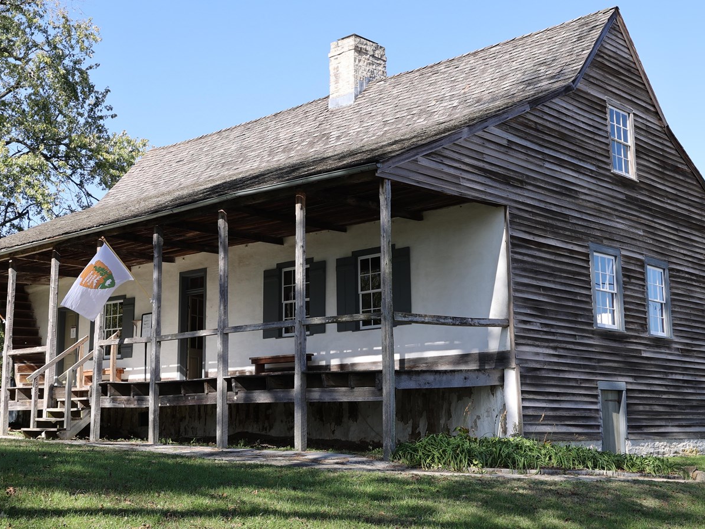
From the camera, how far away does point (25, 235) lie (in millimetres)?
19125

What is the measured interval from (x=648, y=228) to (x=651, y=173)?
1189 mm

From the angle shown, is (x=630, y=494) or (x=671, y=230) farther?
(x=671, y=230)

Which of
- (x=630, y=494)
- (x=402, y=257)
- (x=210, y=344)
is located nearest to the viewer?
(x=630, y=494)

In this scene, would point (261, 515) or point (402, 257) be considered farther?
point (402, 257)

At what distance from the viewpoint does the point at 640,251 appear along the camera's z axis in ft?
54.2

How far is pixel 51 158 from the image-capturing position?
95.7 ft

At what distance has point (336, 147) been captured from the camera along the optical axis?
1596 cm

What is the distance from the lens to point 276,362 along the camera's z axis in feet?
50.8

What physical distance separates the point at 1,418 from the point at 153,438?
4174 mm

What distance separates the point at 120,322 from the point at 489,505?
13333 mm

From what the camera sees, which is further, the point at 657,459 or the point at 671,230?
the point at 671,230

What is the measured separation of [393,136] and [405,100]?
2618mm

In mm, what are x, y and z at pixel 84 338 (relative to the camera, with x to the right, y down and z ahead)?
(-4841, 1342, 16168)

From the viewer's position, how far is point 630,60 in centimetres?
1713

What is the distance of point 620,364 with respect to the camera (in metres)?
15.6

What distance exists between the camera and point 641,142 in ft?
56.7

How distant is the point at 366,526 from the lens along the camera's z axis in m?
7.12

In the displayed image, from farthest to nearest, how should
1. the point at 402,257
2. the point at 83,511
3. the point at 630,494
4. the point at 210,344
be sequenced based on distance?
1. the point at 210,344
2. the point at 402,257
3. the point at 630,494
4. the point at 83,511

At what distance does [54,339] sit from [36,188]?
12543 mm

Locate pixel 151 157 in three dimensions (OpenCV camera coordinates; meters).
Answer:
(-5.40, -2.86, 24.11)

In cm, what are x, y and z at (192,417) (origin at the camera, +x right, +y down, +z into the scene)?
(-311, 297, 1750)

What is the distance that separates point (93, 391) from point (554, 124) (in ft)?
28.7
